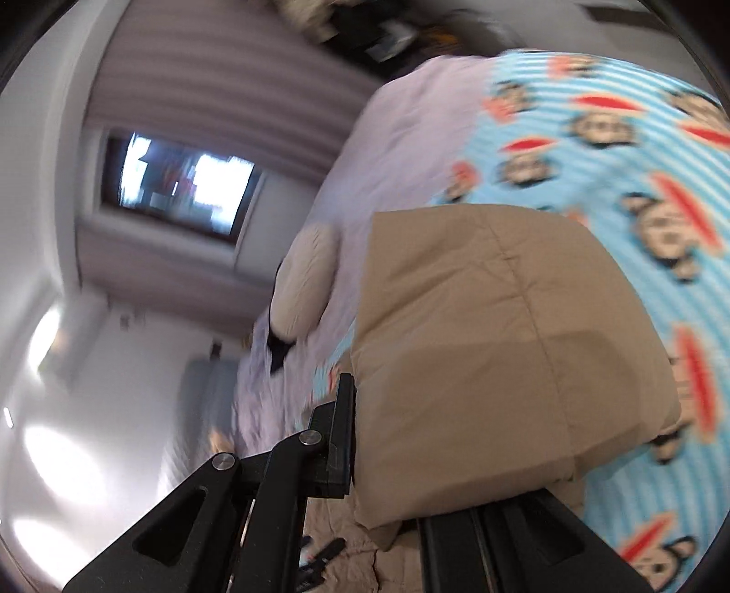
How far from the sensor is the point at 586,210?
16.3 centimetres

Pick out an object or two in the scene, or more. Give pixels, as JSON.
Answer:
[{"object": "blanket", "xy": [638, 160]}, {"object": "window", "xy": [182, 182]}]

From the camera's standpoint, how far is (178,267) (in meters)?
1.781

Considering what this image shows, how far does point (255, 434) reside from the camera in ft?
3.935

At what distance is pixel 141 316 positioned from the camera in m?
1.897

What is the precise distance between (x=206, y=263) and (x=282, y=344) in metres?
1.367

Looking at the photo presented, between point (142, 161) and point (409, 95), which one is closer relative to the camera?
point (409, 95)

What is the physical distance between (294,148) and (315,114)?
0.772 feet

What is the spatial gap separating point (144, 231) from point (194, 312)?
0.818 m

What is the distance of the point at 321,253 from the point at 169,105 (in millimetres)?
1490

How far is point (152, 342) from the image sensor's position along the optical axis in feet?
6.002

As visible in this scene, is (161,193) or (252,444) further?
(161,193)

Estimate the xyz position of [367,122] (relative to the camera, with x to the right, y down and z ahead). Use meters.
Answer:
(0.039, -0.728, 0.902)

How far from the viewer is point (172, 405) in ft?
5.274

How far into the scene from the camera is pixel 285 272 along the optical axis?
89.8 centimetres

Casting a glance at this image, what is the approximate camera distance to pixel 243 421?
132.2 cm

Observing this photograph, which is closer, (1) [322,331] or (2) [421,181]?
(2) [421,181]

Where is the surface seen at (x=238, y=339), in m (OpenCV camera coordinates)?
(-1.063, 0.242, 2.357)
